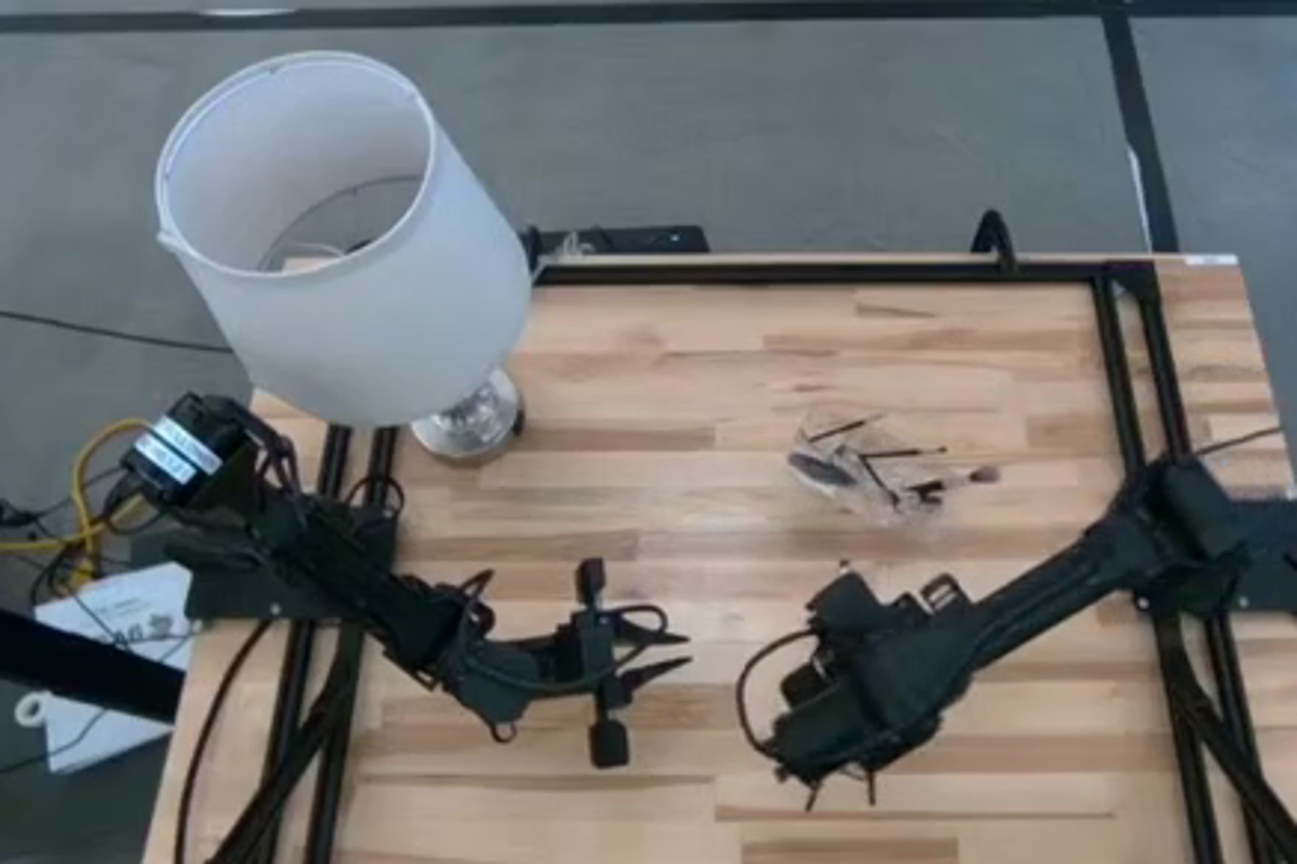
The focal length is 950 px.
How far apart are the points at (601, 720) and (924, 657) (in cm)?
33.5
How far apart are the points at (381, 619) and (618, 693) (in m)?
0.21
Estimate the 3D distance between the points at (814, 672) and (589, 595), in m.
0.21
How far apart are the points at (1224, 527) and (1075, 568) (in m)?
0.12
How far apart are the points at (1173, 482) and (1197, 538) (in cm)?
4.3
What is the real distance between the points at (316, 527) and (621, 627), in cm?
28.2
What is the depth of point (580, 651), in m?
0.79
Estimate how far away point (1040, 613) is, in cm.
64.6
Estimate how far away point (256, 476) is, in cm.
75.0
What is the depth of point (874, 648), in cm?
66.7
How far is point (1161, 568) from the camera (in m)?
0.63
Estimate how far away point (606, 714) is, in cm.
85.2
